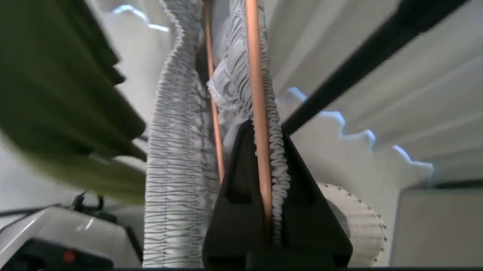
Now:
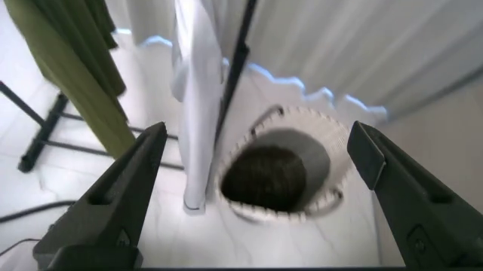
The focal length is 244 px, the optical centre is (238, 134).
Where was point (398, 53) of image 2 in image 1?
[470, 123]
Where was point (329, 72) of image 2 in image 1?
[378, 119]
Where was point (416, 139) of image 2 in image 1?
[461, 225]
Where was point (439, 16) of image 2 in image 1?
out of view
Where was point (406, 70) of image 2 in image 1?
[474, 141]
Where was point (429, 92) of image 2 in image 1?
out of view
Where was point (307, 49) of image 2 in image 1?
[359, 90]
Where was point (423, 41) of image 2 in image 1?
out of view
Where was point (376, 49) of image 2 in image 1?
[442, 113]
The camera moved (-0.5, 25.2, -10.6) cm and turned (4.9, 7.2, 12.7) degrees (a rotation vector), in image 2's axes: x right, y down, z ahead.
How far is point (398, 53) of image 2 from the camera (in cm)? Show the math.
Match in image 1: (470, 123)
Lens distortion: too large to triangulate
Depth by eye: about 117.6 cm
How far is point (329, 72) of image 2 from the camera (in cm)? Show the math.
Match in image 1: (378, 119)
Lens distortion: small
With the camera's turn undone = (378, 119) rotated by (-4.9, -7.2, -12.7) degrees = (335, 115)
Shift in y = 115 - 72 = 43 px
Pixels from centre = 115 - 134 = -19 px
Depth = (focal length * move down - pixels from centre * move ahead) / shift = (244 * 25.2 - (-19) * (-10.6)) / 43 = (6148.8 - 201.4) / 43 = 5947.4 / 43 = 138.3 cm
